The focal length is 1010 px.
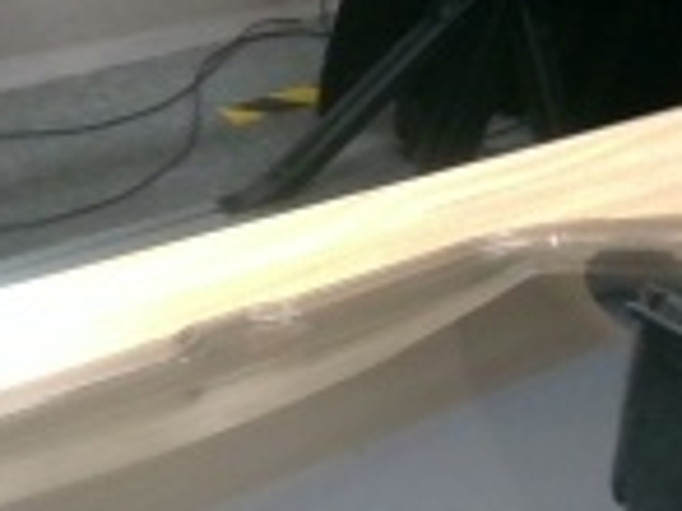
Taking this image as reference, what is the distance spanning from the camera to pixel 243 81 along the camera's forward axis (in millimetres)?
1703

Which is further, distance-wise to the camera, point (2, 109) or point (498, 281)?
point (2, 109)

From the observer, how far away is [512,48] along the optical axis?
146.0cm

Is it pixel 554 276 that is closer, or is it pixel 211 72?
pixel 554 276

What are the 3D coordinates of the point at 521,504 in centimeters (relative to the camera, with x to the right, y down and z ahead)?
(3.9, 5.5, 23.5)

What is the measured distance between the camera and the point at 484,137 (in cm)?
154.5

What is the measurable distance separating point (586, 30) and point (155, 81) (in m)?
0.653

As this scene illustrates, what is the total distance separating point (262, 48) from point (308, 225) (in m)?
1.503

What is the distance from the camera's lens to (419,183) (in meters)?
0.380

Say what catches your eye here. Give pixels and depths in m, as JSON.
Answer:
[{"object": "lid", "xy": [248, 494], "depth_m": 0.228}]

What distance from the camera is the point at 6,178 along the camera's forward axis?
1354 mm

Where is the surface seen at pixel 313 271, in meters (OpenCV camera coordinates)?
(-0.010, 0.005, 0.326)

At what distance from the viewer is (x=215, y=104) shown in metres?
1.626

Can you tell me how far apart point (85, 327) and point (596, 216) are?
0.197 metres

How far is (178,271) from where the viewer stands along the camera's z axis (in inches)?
12.14

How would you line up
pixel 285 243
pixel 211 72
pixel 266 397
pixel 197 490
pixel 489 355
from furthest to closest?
pixel 211 72 → pixel 285 243 → pixel 489 355 → pixel 266 397 → pixel 197 490

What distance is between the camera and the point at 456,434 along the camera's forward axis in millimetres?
260

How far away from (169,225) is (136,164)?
139mm
